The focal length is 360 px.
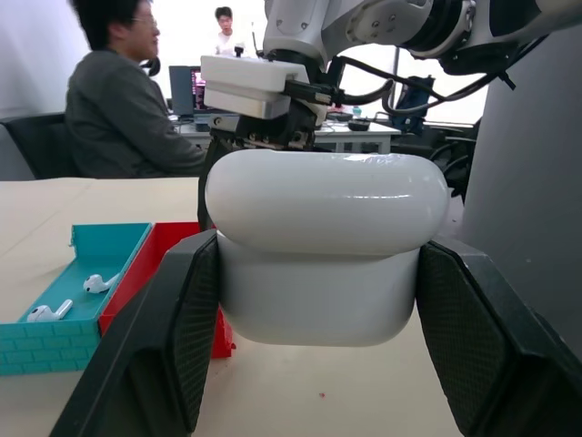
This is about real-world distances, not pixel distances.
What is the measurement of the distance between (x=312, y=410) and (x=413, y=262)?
176 mm

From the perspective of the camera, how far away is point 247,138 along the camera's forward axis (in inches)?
8.94

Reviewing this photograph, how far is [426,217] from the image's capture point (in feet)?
0.24

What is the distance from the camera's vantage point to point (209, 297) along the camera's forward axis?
3.33 inches

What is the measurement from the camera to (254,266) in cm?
8.6

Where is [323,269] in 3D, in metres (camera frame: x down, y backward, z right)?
(0.012, -0.084, 0.008)

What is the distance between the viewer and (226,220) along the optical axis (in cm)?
7.6

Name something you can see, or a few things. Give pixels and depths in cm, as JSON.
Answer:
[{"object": "seated person", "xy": [128, 108], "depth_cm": 94.3}, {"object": "case", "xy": [324, 246], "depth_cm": 7.7}]

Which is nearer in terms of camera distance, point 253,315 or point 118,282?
point 253,315

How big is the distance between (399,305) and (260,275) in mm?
35

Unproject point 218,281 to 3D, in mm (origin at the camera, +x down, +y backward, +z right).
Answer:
(16, -93, -18)

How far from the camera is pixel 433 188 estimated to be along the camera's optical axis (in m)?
0.07

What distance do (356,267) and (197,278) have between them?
0.04m

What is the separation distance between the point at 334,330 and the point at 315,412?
0.538 feet

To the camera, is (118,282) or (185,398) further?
(118,282)

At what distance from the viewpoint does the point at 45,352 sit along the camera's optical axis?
0.23 m

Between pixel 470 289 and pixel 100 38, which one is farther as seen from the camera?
pixel 100 38

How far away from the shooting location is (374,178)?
0.07 meters
